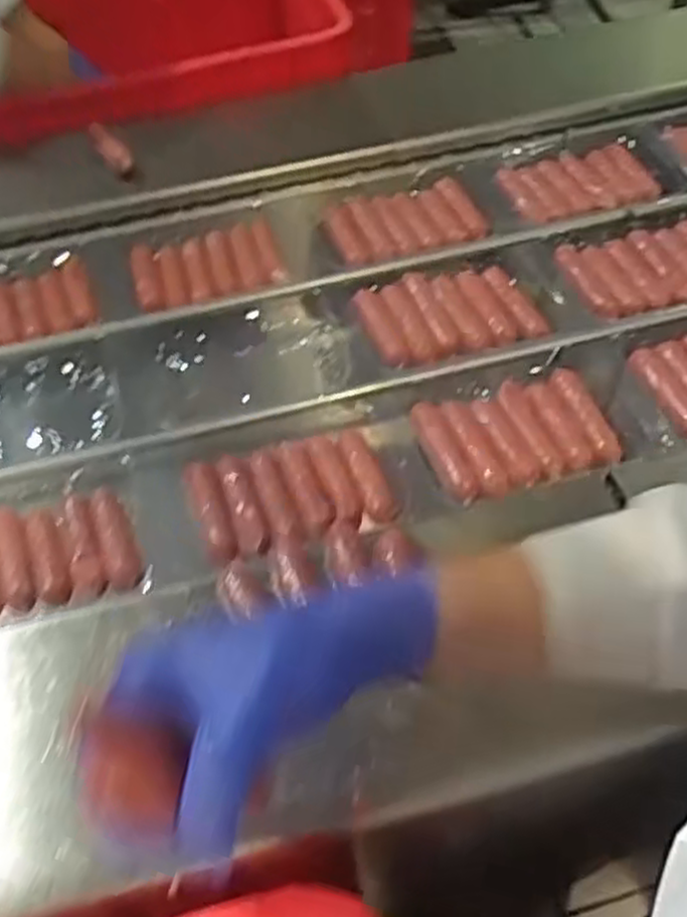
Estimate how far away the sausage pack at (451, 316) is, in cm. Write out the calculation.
Opposite edges: (365, 330), (527, 294)
Physical span ≈ 13.9 cm
Span in pixels = sqrt((527 - 365)^2 + (330 - 294)^2) = 166 px
Focal length ≈ 790 px
Depth = focal length * physical span / span in pixels = 790 * 13.9 / 166 = 66.2 cm
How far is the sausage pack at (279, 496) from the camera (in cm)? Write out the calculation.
Opposite edges: (196, 515), (383, 469)
Physical span ≈ 13.7 cm
Span in pixels = sqrt((383 - 196)^2 + (515 - 469)^2) = 193 px
Depth = focal length * physical span / span in pixels = 790 * 13.7 / 193 = 56.1 cm
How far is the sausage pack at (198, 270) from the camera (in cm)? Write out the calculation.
Opposite edges: (133, 282), (278, 250)
Physical span ≈ 13.6 cm
Span in pixels = sqrt((278 - 133)^2 + (282 - 250)^2) = 148 px
Depth = focal length * physical span / span in pixels = 790 * 13.6 / 148 = 72.6 cm
